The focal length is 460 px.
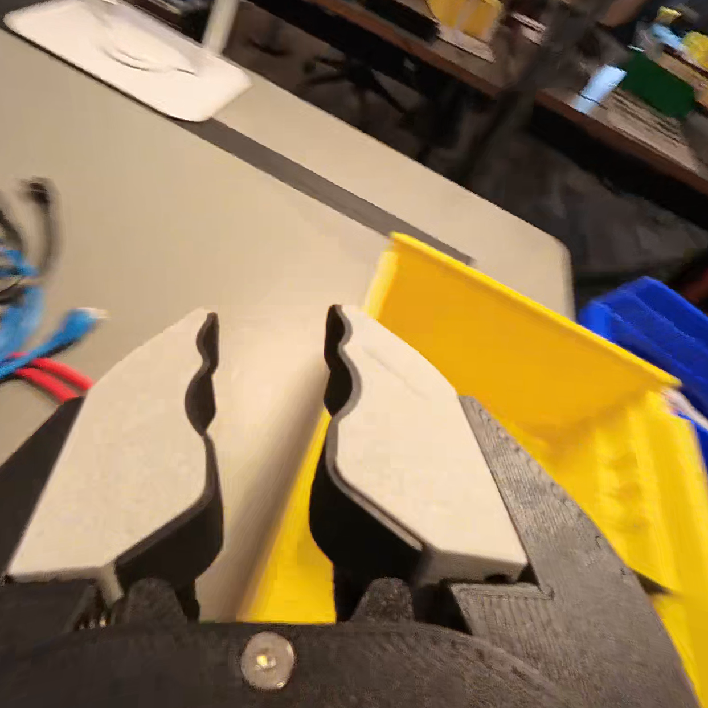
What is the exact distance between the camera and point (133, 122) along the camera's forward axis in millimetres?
425

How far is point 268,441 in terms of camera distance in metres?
0.306

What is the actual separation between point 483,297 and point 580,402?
11.6cm

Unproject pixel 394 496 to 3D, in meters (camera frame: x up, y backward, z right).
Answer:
(-0.022, -0.075, 0.005)

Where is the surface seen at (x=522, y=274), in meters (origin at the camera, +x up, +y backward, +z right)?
(0.094, -0.573, 0.186)

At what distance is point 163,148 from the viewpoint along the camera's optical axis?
16.68 inches

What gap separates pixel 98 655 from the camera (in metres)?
0.047

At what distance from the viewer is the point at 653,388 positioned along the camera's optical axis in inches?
14.13

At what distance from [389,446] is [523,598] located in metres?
0.029

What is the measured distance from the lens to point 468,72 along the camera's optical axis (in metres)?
1.460

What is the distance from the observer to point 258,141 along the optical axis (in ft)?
1.637

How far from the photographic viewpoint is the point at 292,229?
0.441 metres

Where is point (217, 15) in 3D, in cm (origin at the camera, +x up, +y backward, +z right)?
(37.9, -48.3, -15.6)

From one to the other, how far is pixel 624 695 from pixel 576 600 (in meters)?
0.010

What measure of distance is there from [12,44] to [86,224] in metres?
0.266

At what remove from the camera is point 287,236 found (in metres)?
0.431
